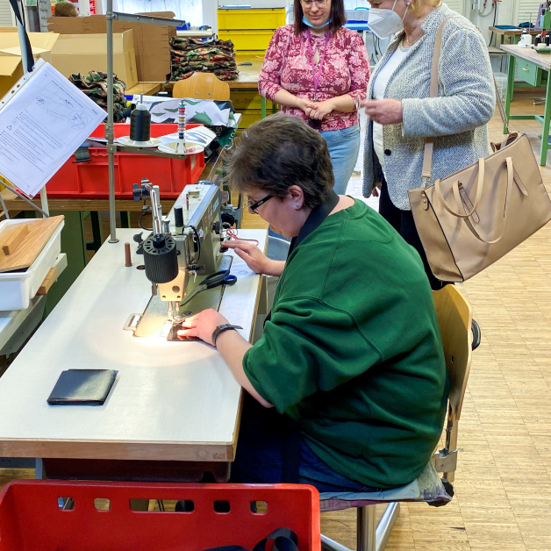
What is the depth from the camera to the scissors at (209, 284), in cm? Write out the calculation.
Edge pixels: (180, 302), (236, 278)
Real size across the line of sight ≈ 16.0 cm
Apparent size = sqrt((236 - 180)^2 + (302 - 278)^2) = 61 px
Focal length ≈ 670 px
Distance from the camera = focal length * real size / apparent size = 670 * 16.0 / 61 = 175.7 cm
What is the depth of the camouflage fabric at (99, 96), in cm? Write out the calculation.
Edge pixels: (73, 73), (123, 120)
Real size across the line of sight ≈ 30.6 cm
Apparent size = sqrt((123 - 73)^2 + (120 - 73)^2) = 69 px
Distance from the camera = focal length * real size / apparent size = 670 * 30.6 / 69 = 297.1 cm
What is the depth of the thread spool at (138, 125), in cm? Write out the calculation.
Edge pixels: (141, 103), (140, 142)
Real size across the line of sight ≈ 9.9 cm
Apparent size = sqrt((141 - 140)^2 + (142 - 103)^2) = 39 px
Distance from the camera = focal length * real size / apparent size = 670 * 9.9 / 39 = 170.1 cm
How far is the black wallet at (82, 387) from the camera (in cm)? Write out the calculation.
Edge pixels: (47, 402), (117, 371)
Real size across the line of sight ≈ 14.8 cm
Apparent size = sqrt((117 - 47)^2 + (402 - 371)^2) = 77 px
Distance from the camera = focal length * real size / apparent size = 670 * 14.8 / 77 = 128.8 cm
